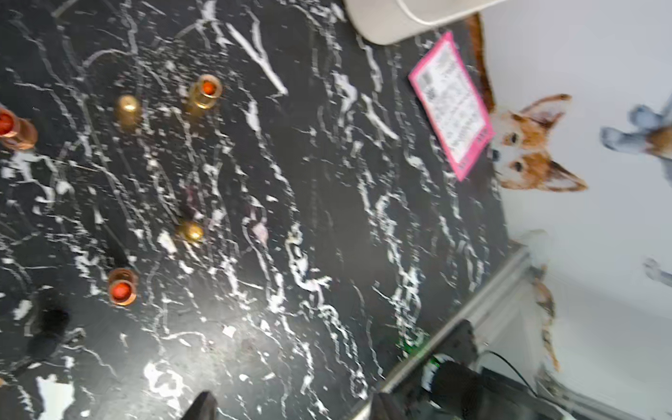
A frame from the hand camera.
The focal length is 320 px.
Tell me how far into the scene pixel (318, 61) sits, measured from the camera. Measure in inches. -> 14.4
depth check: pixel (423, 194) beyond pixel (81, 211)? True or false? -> True.
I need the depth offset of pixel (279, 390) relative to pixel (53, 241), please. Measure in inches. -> 4.6
